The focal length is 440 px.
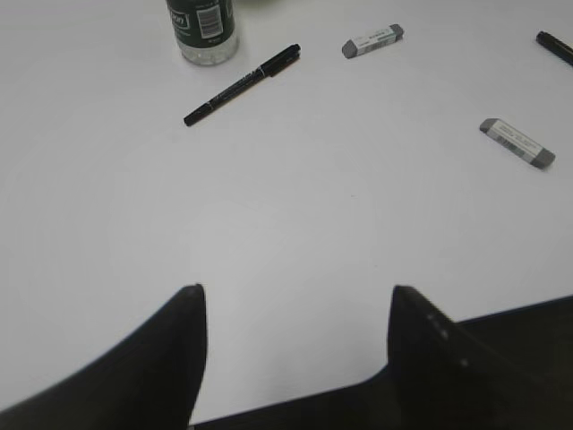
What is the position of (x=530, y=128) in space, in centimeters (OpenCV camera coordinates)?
(22.4, -6.5, 41.0)

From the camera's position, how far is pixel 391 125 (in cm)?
41.2

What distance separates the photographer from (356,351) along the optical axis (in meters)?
0.319

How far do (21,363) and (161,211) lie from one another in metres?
0.145

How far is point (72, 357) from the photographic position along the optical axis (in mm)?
317

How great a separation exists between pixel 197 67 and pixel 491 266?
32.7 cm

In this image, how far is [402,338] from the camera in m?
0.105

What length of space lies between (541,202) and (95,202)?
14.82 inches

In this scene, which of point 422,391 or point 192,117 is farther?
point 192,117

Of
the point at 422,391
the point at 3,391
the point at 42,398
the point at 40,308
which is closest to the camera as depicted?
the point at 42,398

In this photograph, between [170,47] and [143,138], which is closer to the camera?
[143,138]

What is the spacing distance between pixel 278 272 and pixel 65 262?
168mm

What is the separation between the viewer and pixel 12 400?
30.4cm

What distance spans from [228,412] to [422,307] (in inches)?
9.56

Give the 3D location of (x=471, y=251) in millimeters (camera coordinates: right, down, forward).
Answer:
(147, 42, 354)

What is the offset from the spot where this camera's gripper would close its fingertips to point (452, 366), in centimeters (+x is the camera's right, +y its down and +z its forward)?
(2.7, -0.2, -4.1)

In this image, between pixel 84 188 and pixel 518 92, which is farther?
pixel 518 92

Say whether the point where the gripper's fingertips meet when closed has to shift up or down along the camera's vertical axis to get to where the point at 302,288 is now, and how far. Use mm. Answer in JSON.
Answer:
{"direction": "down", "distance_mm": 37}

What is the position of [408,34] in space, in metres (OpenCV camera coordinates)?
(0.128, -0.173, 0.467)

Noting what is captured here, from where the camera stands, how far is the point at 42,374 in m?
0.312

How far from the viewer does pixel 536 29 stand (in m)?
0.470

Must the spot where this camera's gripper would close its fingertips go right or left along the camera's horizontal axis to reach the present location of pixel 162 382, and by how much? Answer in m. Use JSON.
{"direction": "left", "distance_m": 0.026}

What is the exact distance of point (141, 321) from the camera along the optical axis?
32.9 cm

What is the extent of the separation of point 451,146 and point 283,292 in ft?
0.667

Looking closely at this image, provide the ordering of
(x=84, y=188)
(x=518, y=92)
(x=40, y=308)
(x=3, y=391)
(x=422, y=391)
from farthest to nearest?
(x=518, y=92), (x=84, y=188), (x=40, y=308), (x=3, y=391), (x=422, y=391)

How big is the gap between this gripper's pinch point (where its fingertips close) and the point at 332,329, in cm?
21.8

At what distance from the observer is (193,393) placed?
0.109 meters
